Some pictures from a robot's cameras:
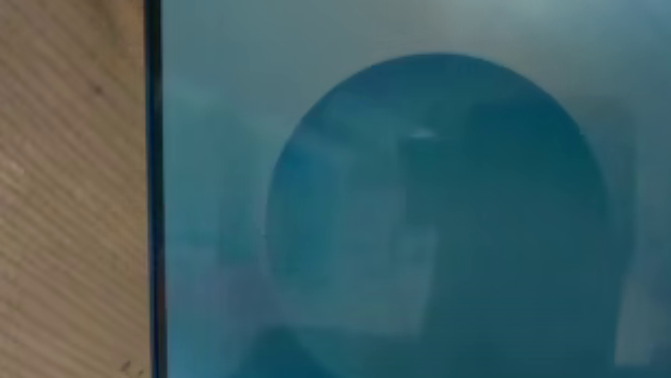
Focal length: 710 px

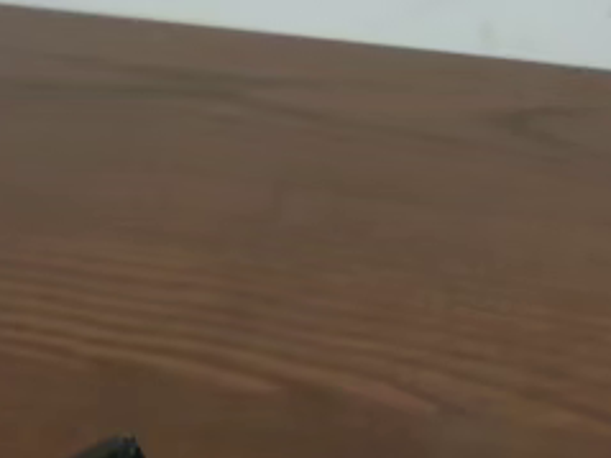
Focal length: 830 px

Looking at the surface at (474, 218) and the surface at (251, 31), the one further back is the surface at (251, 31).
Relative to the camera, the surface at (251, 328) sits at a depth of 37.0 cm.
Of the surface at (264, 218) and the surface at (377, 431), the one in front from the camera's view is the surface at (377, 431).
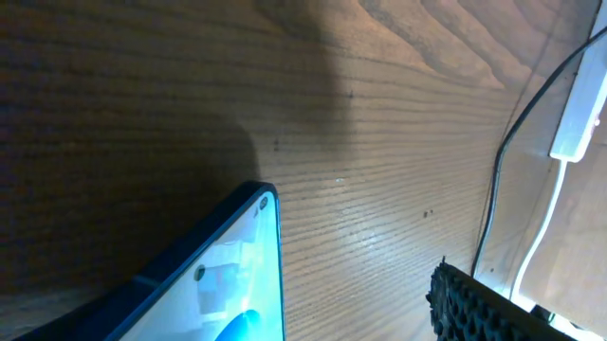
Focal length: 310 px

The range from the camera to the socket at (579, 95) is 34.0 cm.
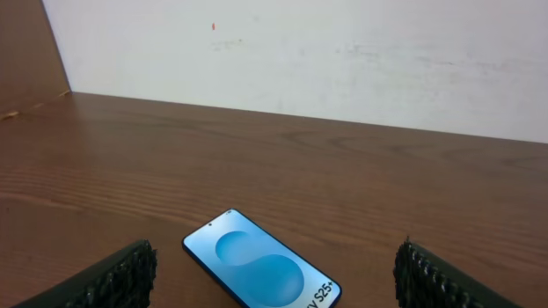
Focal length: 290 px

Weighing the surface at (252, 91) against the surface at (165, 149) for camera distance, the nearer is the surface at (165, 149).
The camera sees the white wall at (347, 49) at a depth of 54.4 cm.
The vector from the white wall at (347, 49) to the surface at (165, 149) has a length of 37.9 cm.
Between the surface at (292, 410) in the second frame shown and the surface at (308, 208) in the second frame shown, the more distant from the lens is the surface at (308, 208) in the second frame shown.
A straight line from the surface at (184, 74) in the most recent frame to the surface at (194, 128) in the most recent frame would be 14.6 cm long.
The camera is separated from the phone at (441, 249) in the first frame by 8.4 cm.
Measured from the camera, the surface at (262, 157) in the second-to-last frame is 10.7 cm away.
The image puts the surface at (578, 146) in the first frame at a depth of 8.1 cm.
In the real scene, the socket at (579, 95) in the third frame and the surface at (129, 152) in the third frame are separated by 44.5 cm, point to point.
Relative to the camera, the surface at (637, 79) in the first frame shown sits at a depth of 7.9 cm.
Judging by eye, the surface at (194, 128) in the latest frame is 55.1 cm from the camera.
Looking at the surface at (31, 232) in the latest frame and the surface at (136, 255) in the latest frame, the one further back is the surface at (31, 232) in the latest frame.
